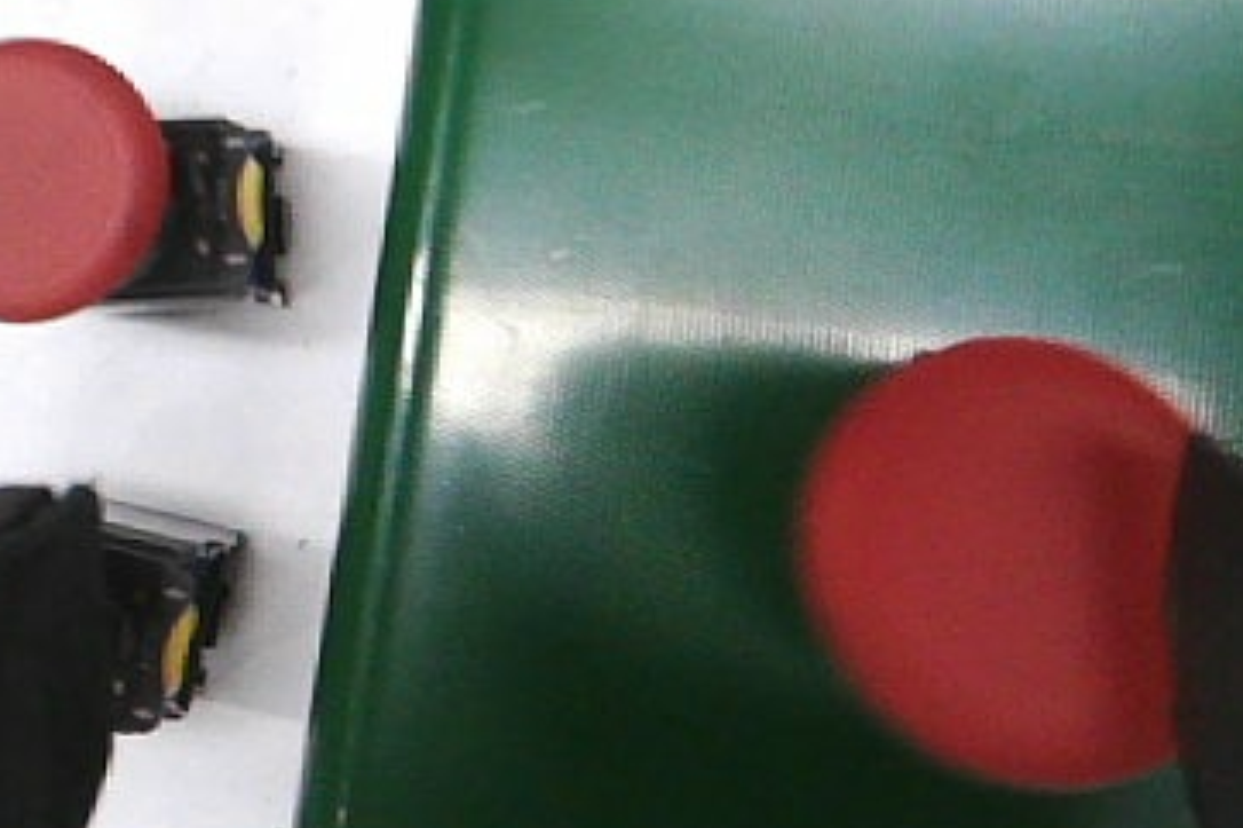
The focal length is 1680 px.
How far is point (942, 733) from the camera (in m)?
0.144
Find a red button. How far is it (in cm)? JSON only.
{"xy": [29, 156], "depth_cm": 22.5}
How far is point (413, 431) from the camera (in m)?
0.224
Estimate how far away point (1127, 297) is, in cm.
22.0
